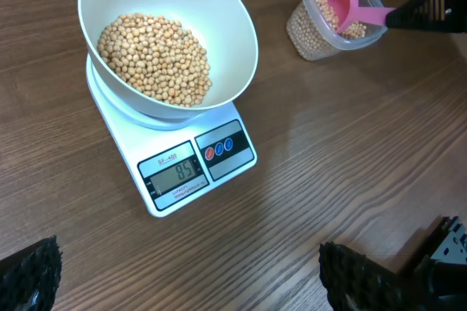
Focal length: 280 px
- the white bowl @ (218, 21) depth estimate (inches): 12.1
- claw tip to the white scale @ (185, 155) distance (inches): 8.5
- fingertips → the pink scoop @ (361, 13) (inches): 16.7
- the white bowl @ (218, 21) side relative to gripper (left/right): right
